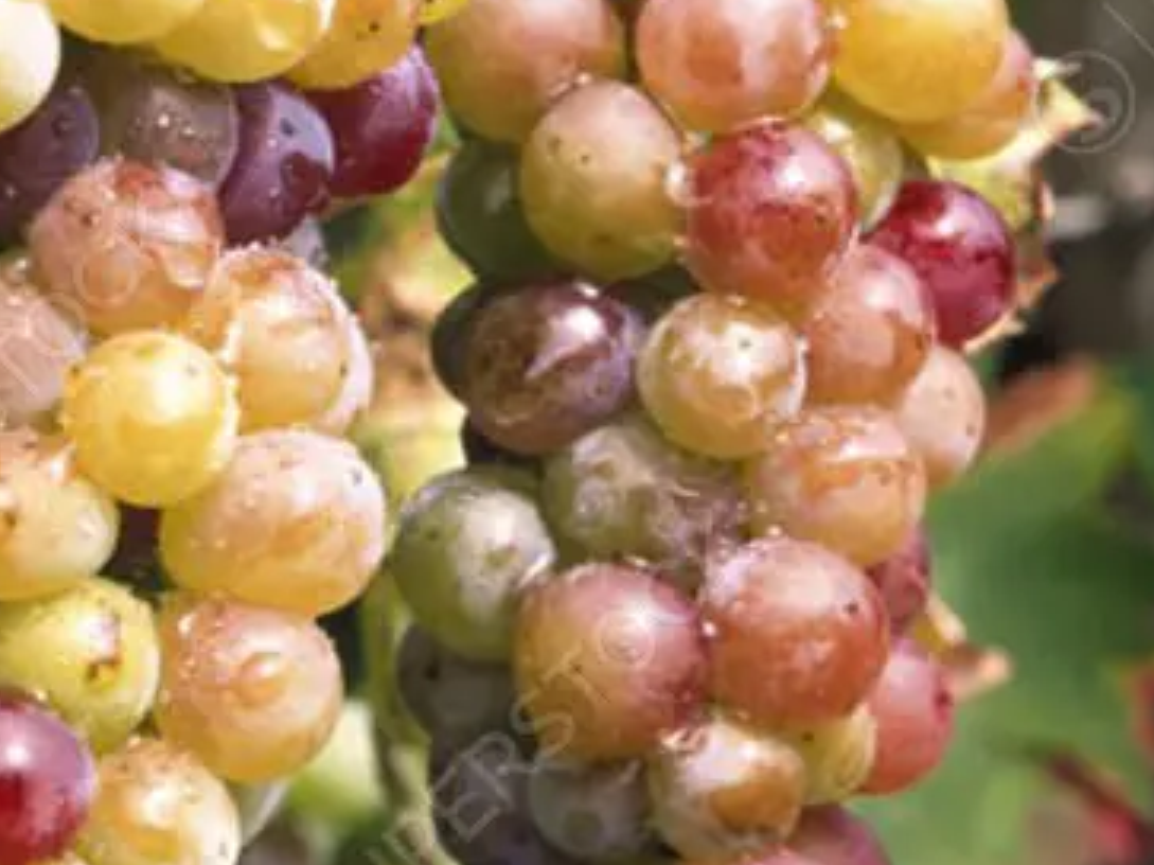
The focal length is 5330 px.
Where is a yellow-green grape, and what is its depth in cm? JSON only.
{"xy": [281, 523], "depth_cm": 40.6}
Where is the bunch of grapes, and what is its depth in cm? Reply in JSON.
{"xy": [14, 144], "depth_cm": 40.7}
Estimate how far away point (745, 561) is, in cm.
42.7
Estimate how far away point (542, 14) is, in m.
0.434
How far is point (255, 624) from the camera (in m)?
0.409
